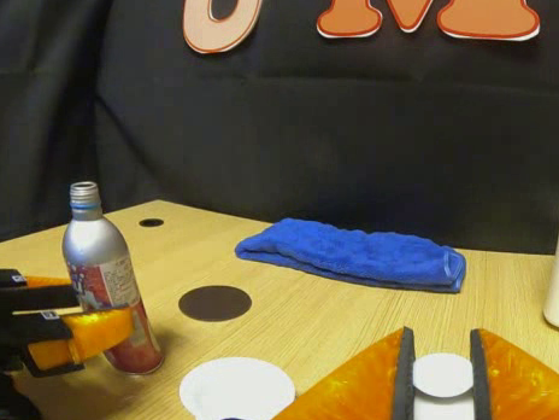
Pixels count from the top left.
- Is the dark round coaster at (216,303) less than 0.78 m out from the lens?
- Yep
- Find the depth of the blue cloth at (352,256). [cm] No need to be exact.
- Around 56 cm.
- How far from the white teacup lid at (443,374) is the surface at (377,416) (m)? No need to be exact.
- Roughly 0.04 m in a straight line.
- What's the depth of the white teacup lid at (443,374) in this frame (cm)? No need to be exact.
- Looks like 11 cm.
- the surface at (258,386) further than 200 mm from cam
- Yep
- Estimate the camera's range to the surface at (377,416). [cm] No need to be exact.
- Roughly 9 cm.
